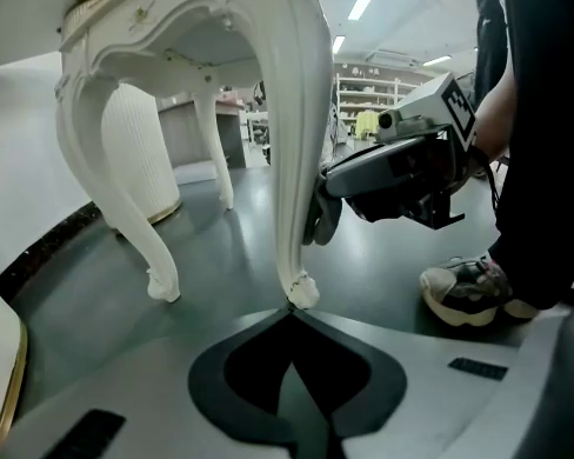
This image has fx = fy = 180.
Operator: Measure how far the surface at [428, 295] and the surface at [188, 294] are from each other. A rough figure will do. Tell me briefly.
Robot: It comes to 0.38 m.
Operator: What distance separates the surface at [172, 211] from the camera? A rough figure will do. Tell me briefly.
Robot: Looks like 0.55 m.
Operator: Tell me the distance between the camera and the surface at [188, 294]. A rough figure will do. Tell me briefly.
Robot: The surface at [188, 294] sits about 0.29 m away.
Operator: What depth does the camera see the surface at [428, 295] at? A rough figure will do. Tell me briefly.
Robot: That's 0.20 m.
